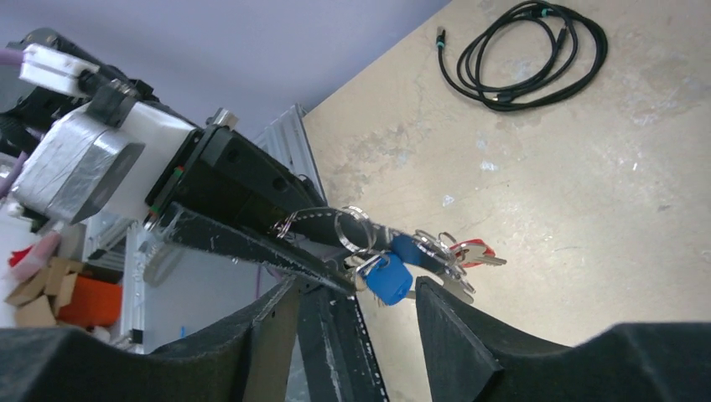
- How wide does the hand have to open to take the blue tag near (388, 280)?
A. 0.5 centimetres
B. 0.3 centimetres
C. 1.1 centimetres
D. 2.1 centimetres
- D. 2.1 centimetres
